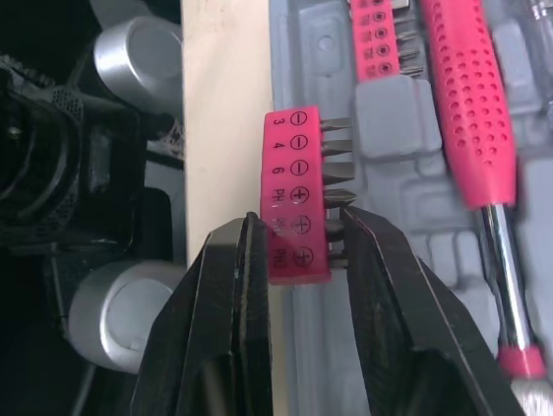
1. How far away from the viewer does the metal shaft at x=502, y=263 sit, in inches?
Its depth is about 4.8 inches.
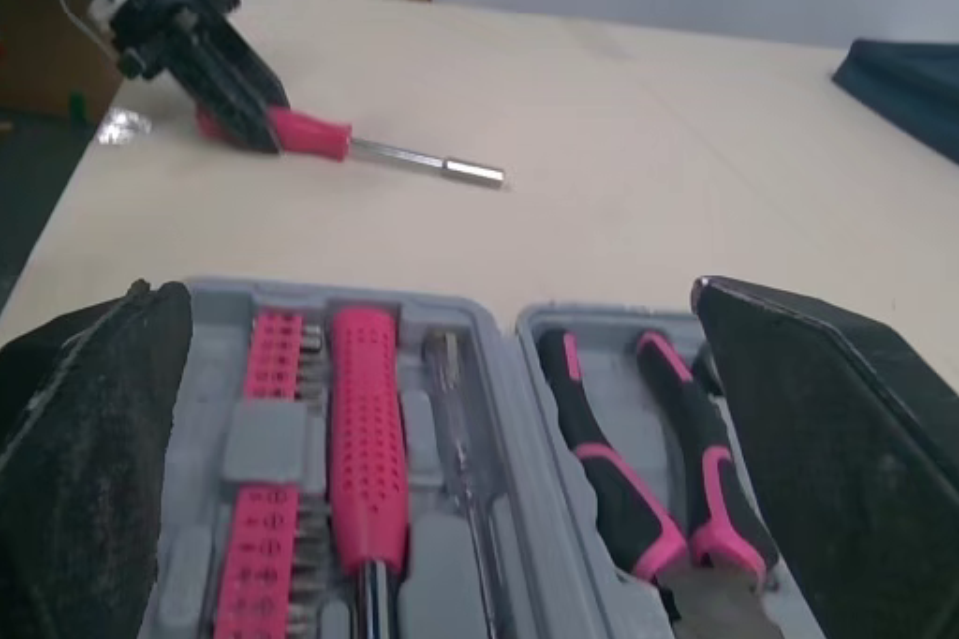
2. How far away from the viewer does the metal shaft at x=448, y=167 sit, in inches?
Its depth is about 16.2 inches.
